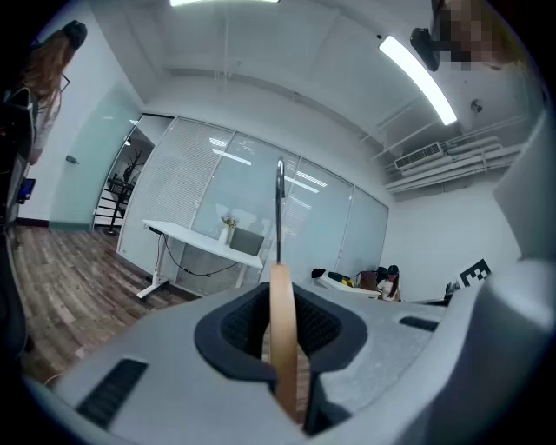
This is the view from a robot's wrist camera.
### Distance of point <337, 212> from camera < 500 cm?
yes

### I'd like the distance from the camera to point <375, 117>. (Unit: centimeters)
roughly 169.2 cm

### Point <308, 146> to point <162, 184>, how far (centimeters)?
roughly 233.6 cm

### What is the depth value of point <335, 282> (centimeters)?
roughly 154.6 cm

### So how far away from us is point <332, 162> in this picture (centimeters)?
roughly 214.7 cm

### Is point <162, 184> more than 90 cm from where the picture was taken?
yes

